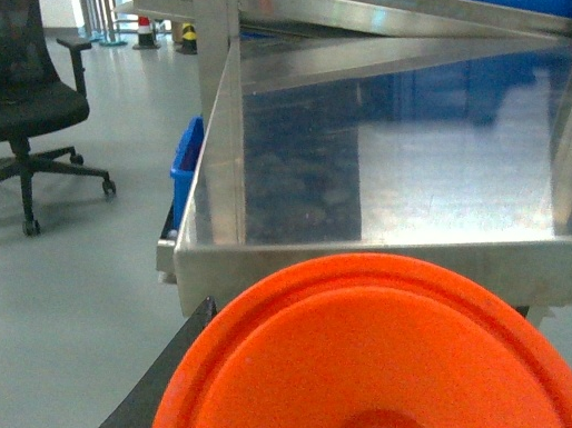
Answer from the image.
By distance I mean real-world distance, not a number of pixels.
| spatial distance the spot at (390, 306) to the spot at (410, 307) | 3 millimeters |
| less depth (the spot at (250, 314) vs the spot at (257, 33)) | The spot at (250, 314) |
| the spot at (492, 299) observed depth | 70 millimeters |
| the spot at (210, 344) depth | 67 millimeters |
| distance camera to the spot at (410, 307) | 67 millimeters |
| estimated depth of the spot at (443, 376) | 66 millimeters |
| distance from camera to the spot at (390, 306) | 67 millimeters |
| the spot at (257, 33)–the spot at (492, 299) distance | 723 millimeters |
